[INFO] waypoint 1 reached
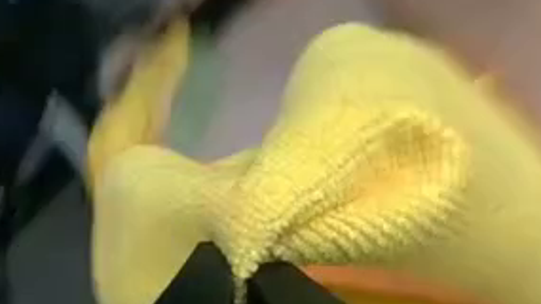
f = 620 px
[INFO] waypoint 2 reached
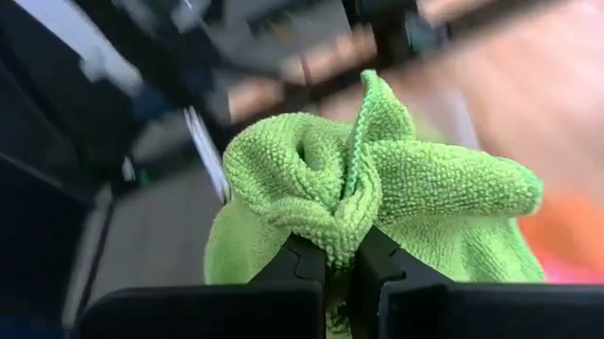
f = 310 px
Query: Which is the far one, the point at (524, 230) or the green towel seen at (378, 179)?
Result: The point at (524, 230).
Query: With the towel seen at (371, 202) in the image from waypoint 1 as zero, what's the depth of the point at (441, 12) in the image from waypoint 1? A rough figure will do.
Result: 478 millimetres.
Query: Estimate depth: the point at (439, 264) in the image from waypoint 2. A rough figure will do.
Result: 109 millimetres.
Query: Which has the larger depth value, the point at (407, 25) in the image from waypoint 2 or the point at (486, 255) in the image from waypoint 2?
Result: The point at (407, 25) in the image from waypoint 2.
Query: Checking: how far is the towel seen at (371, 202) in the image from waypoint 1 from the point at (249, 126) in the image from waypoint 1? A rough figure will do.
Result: 575 millimetres.
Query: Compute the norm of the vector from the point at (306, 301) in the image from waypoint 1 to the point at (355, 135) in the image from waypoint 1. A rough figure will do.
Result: 41 millimetres.
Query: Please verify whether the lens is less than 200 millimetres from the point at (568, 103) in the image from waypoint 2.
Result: No.
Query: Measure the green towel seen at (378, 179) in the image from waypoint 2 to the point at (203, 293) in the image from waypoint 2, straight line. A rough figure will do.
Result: 72 millimetres.
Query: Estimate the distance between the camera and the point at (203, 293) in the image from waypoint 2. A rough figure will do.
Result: 35 millimetres.
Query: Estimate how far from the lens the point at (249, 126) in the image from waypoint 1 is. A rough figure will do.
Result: 687 millimetres.
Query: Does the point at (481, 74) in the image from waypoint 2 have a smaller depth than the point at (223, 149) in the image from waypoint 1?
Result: Yes.
